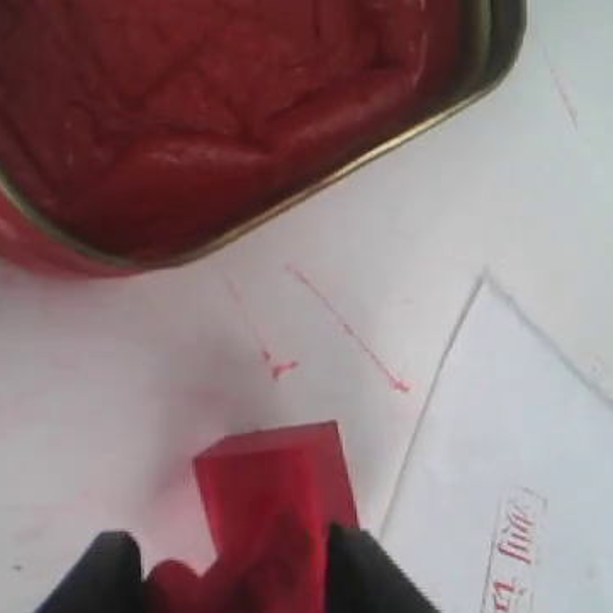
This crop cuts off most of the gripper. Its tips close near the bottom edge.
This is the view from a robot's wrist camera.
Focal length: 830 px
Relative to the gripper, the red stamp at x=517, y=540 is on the right.
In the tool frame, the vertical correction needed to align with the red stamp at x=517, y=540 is 0.039 metres down.
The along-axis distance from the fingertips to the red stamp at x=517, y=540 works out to 0.076 metres.
